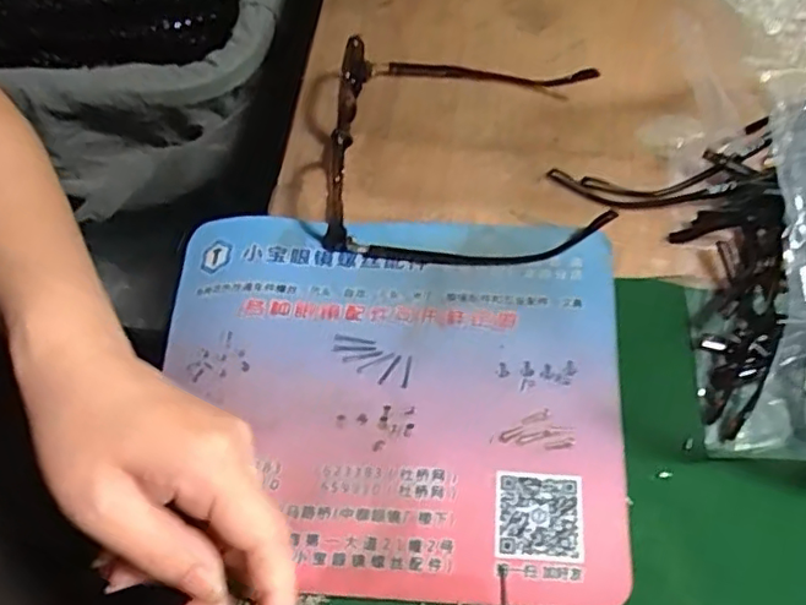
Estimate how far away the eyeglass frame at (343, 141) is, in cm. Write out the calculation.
Endpoints: (326, 212), (616, 212)
Real size ≈ 16.8 cm
Size in pixels = 616 - 326 = 290 px
Focal length ≈ 680 px
Depth = focal length · real size / size in pixels = 680 · 16.8 / 290 = 39.4 cm
